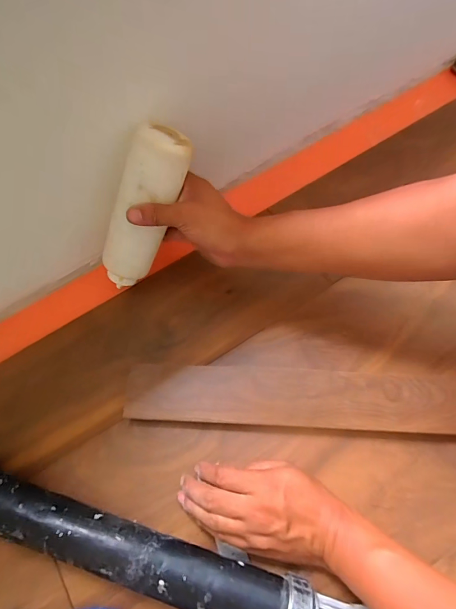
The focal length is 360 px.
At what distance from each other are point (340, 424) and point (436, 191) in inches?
10.19

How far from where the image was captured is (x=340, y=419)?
41.1cm

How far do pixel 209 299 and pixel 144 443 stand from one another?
7.80 inches

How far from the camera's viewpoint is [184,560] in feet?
1.106

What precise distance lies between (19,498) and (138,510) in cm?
12.3

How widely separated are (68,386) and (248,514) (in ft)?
0.868

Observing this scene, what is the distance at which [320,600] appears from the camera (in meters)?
0.338

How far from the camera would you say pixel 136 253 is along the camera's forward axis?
43.0 cm

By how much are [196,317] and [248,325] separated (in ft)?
0.235

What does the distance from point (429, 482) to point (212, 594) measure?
0.260 m

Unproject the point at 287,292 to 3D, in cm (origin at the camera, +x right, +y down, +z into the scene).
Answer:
(8.1, -1.6, 49.0)

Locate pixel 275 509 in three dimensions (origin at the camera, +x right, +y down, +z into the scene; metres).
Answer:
(0.045, 0.196, 0.343)

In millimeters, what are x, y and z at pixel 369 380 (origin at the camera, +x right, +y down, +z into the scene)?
(168, 90, 428)

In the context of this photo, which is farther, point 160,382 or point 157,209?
point 160,382

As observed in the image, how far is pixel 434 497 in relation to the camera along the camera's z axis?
0.398 metres

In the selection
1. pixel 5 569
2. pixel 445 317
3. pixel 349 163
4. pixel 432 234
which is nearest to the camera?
pixel 432 234

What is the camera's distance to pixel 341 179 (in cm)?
56.4

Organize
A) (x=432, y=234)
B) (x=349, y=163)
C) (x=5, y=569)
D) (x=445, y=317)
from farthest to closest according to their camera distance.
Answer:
(x=349, y=163) > (x=445, y=317) > (x=5, y=569) > (x=432, y=234)

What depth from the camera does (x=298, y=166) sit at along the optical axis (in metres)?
0.581

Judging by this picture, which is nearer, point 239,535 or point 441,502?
point 239,535

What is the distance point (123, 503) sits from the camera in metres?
0.396

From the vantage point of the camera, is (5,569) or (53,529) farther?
(5,569)

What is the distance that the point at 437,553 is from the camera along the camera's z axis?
37.8 cm
